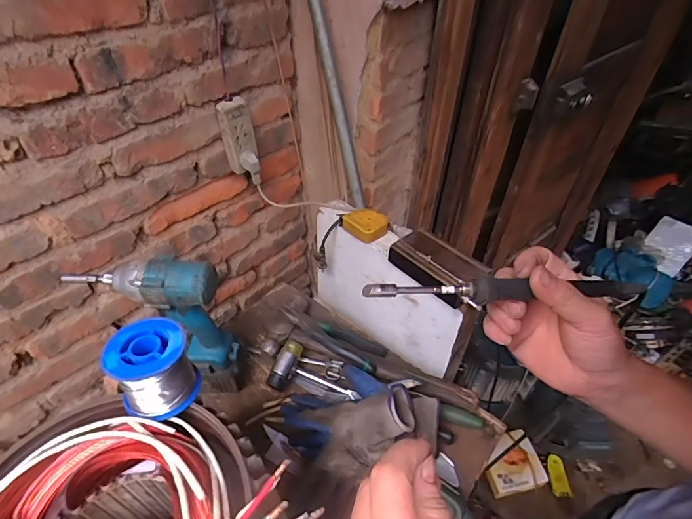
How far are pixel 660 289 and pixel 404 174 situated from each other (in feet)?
3.921

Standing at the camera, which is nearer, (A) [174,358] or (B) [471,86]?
(A) [174,358]

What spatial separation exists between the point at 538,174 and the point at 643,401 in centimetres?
80.1

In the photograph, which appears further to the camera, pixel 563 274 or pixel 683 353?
pixel 683 353

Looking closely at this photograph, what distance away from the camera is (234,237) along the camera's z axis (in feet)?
2.960

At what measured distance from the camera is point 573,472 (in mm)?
1283

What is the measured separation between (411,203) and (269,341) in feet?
1.704

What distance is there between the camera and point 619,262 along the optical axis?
1.546 meters

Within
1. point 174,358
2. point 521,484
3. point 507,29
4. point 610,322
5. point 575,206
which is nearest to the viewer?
point 610,322

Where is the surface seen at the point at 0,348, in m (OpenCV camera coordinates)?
(-0.546, 0.140, 0.642)

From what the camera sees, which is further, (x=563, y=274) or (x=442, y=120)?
(x=442, y=120)

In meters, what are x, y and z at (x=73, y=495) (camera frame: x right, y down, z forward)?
(-0.231, 0.200, 0.344)

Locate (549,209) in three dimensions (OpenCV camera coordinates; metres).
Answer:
(0.593, -0.146, 1.180)

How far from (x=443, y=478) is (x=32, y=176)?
701 millimetres

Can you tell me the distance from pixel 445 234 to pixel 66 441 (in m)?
0.924

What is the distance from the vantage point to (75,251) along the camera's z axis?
65.2 cm

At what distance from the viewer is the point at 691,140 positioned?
1799 mm

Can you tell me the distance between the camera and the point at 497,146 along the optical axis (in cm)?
90.2

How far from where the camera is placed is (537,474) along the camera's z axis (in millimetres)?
1226

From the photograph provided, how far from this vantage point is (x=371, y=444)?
0.521 meters

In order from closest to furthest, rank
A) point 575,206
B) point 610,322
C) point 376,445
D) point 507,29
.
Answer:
point 610,322, point 376,445, point 507,29, point 575,206

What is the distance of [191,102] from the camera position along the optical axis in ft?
2.217

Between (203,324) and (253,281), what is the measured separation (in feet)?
1.437
